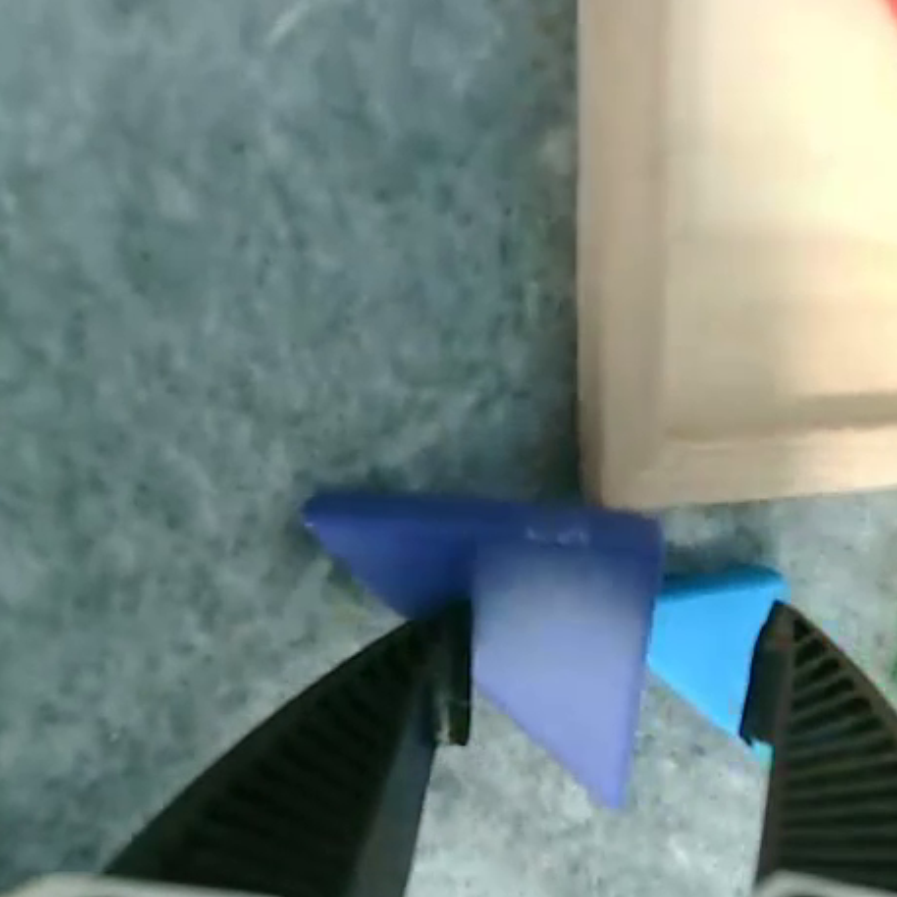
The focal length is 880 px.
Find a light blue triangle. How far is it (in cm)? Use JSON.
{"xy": [703, 631], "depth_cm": 13.5}
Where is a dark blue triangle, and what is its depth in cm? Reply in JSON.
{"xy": [530, 581], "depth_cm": 11.8}
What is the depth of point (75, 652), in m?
0.11
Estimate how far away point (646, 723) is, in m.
0.15
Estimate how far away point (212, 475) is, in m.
0.12
